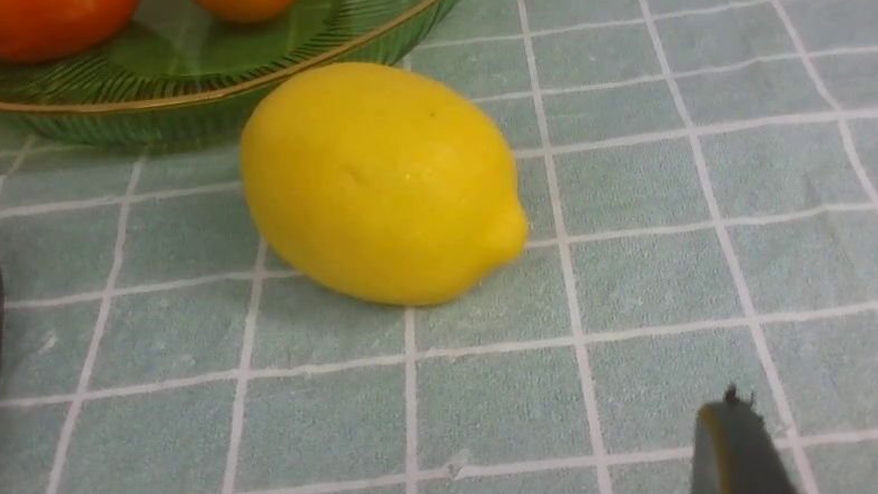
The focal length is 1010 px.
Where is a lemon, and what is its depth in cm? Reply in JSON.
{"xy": [383, 181], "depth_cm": 26.1}
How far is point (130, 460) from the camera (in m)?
0.277
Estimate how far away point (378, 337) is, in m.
0.297
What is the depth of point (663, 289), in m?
0.296
